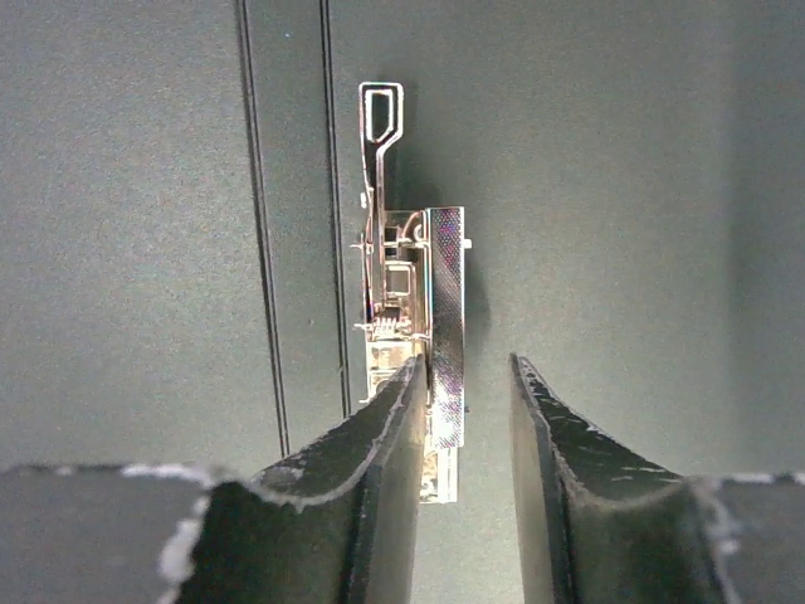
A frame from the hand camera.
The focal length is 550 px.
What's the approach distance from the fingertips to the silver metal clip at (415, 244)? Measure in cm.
The silver metal clip at (415, 244): 2.7cm.
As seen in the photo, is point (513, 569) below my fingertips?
Yes.
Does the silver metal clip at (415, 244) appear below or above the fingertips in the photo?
In the photo, the silver metal clip at (415, 244) is above the fingertips.
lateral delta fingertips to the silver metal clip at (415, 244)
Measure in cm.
About 1.4cm to the left.
